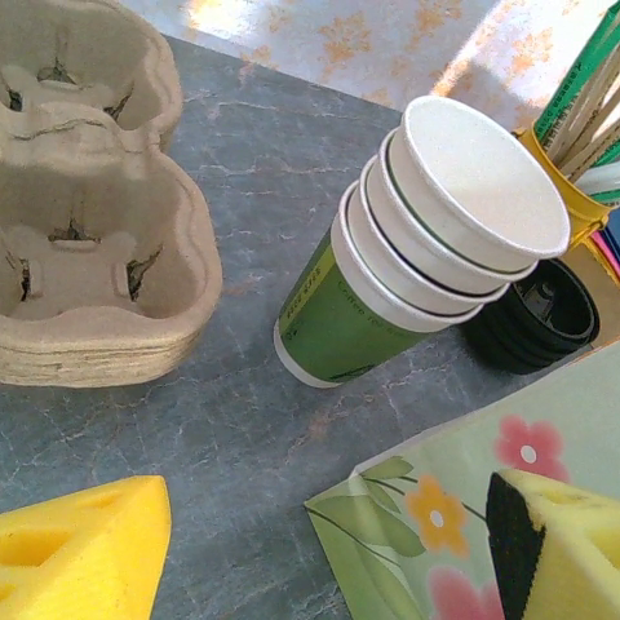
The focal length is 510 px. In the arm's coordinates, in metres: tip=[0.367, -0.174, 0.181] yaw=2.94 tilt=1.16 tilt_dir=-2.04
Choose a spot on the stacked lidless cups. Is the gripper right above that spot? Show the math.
Stacked lidless cups: at (429, 246)
Going straight down, the gripper lands at: (128, 599)
Error right in the picture: about 0.059 m
Error up in the picture: about 0.109 m
Picture right, in the arm's axes = (cos(yaw), sin(yaw)) = (cos(2.94), sin(2.94)) = (-0.980, 0.200)
Picture up, in the arm's axes = (-sin(yaw), cos(yaw)) = (-0.200, -0.980)
Move = error right * picture right + error up * picture up = 0.059 * (-0.980, 0.200) + 0.109 * (-0.200, -0.980) = (-0.080, -0.095) m
Target = tip + move = (0.367, -0.174) + (-0.080, -0.095) = (0.287, -0.269) m
Distance to move = sqrt((-0.080)^2 + (-0.095)^2) = 0.124 m
Lined up (within 0.02 m)? 0.124 >= 0.02, so no
